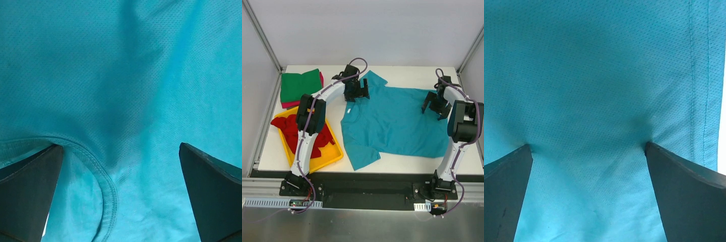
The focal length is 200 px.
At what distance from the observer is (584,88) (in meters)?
0.13

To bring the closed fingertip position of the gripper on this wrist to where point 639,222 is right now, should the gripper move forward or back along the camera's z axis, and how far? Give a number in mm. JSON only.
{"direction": "forward", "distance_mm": 49}

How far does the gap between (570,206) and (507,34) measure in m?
0.15

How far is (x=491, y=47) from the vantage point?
0.11 m

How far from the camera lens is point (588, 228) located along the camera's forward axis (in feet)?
0.65

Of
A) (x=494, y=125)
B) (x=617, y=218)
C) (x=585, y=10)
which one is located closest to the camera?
(x=585, y=10)

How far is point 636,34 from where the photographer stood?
117mm

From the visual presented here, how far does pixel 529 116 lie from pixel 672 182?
99 millimetres

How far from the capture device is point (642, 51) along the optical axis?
12.1cm

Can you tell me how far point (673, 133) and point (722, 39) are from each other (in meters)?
0.07

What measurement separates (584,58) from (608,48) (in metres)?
0.02

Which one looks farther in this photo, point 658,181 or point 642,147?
point 642,147

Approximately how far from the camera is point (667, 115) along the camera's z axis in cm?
14.0

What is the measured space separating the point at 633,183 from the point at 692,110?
7.6cm

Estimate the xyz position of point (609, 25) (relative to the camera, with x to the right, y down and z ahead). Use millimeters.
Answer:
(3, -55, 113)

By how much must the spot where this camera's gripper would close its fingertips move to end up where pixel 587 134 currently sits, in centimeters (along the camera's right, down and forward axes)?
(0.0, -0.9, -0.6)

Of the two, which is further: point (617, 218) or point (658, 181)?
point (617, 218)

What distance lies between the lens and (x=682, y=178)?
0.09m

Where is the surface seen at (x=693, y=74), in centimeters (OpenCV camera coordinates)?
(5.6, -3.0, 12.9)

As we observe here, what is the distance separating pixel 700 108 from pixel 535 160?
0.13 m

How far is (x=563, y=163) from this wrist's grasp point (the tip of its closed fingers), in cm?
2.6

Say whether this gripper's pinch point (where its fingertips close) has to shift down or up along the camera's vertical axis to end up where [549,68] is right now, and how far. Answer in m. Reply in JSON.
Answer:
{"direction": "up", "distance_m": 0.052}

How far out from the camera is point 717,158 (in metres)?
0.16

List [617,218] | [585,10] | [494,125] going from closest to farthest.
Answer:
[585,10]
[494,125]
[617,218]

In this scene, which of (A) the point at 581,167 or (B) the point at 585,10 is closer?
(B) the point at 585,10

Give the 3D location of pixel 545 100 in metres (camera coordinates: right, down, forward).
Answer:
(-0.040, -0.014, 0.130)

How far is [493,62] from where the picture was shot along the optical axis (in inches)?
4.64
